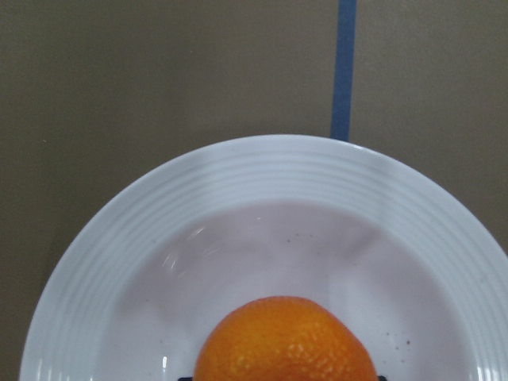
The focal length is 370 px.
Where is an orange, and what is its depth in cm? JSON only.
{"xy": [285, 342], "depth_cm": 13.2}
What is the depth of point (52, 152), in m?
0.197
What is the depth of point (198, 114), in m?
0.197
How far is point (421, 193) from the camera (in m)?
0.159
